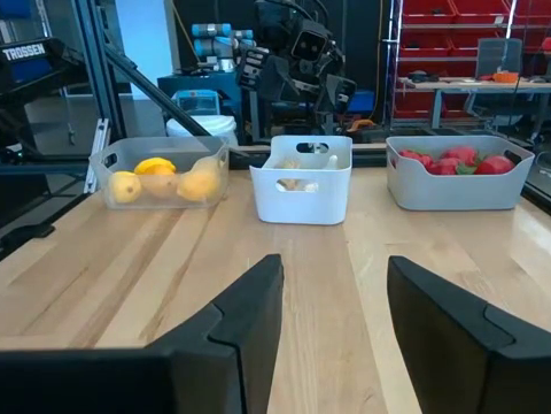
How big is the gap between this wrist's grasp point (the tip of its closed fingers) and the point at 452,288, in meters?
0.034

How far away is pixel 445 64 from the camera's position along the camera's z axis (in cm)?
364.9

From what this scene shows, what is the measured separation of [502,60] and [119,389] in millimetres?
4060

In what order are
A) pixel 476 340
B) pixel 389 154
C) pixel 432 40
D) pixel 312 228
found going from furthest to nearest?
pixel 432 40, pixel 389 154, pixel 312 228, pixel 476 340

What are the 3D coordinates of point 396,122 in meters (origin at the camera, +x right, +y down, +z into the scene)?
(1.219, -0.847, 3.666)

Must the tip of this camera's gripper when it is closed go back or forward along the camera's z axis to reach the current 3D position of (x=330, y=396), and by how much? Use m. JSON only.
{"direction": "forward", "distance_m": 0.155}

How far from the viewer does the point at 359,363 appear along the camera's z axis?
288 mm

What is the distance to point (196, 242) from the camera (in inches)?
19.23

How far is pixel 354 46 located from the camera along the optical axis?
3903 millimetres

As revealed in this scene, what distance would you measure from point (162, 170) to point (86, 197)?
154 millimetres

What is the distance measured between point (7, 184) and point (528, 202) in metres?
3.057

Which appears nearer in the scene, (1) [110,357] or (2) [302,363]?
(1) [110,357]

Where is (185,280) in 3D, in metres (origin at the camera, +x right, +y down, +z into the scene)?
(-0.096, 0.079, 0.409)

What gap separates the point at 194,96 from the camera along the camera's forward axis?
2574 millimetres

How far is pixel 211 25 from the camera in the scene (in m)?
2.571

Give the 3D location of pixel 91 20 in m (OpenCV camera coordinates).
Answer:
(-0.312, -0.317, 0.653)

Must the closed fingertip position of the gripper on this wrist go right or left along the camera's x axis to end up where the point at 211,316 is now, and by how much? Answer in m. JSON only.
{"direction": "left", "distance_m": 0.030}

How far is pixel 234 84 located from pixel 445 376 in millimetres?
2720

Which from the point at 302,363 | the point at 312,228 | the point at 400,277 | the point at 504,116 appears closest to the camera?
the point at 400,277

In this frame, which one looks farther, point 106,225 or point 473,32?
point 473,32

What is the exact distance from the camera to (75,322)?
35.5 centimetres

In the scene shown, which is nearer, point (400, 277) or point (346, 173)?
point (400, 277)

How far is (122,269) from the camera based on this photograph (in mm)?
437

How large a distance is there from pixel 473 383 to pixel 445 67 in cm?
423.6

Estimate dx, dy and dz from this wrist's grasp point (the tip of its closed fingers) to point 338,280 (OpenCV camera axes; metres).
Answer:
(0.048, 0.058, 0.284)

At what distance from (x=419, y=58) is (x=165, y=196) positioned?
3800 millimetres

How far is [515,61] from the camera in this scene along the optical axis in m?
3.227
